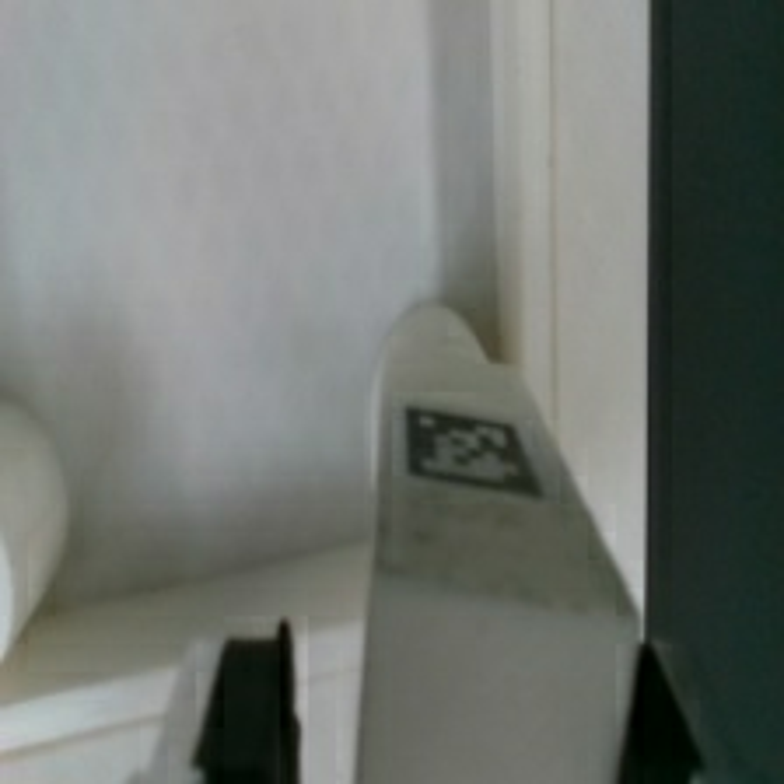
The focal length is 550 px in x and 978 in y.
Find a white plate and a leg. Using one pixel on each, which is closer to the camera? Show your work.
White plate: pixel (26, 516), depth ~ 13.0 cm
Leg: pixel (484, 544), depth ~ 6.6 cm
Comparison: 6.6 < 13.0
Closer: leg
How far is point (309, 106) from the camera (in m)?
0.14
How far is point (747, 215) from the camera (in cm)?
14.8
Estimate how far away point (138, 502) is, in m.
0.15
